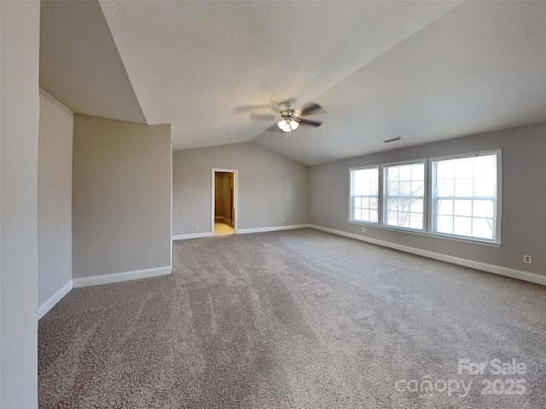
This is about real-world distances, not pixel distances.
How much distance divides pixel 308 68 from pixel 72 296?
12.3 ft

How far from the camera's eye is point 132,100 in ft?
7.63

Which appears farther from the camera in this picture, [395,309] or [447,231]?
[447,231]

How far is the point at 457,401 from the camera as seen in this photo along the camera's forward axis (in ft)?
4.33

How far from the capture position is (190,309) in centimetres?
233

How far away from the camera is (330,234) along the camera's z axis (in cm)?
647

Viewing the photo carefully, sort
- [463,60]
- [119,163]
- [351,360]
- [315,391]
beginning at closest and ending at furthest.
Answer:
[315,391] < [351,360] < [463,60] < [119,163]

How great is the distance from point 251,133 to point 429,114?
11.2 feet

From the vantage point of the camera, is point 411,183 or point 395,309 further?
point 411,183

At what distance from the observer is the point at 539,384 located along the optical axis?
143cm

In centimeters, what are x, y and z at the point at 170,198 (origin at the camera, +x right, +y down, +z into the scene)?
(-156, -10, 328)

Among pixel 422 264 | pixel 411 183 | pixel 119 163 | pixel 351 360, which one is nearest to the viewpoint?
pixel 351 360

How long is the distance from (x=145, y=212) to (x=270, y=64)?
2.58 meters

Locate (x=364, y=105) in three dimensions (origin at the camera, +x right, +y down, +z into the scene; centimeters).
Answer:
(140, -152, 331)

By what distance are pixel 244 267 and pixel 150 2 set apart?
10.7 ft

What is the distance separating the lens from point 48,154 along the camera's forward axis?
2.26 metres

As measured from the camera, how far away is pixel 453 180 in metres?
3.89

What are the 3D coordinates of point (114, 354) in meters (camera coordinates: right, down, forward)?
(-1.22, 1.16, 1.67)

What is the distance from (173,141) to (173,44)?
342 cm

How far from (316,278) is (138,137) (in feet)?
10.7

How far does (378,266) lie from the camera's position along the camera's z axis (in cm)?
369

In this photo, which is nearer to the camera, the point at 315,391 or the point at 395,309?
the point at 315,391

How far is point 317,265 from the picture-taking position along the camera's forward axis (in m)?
3.75
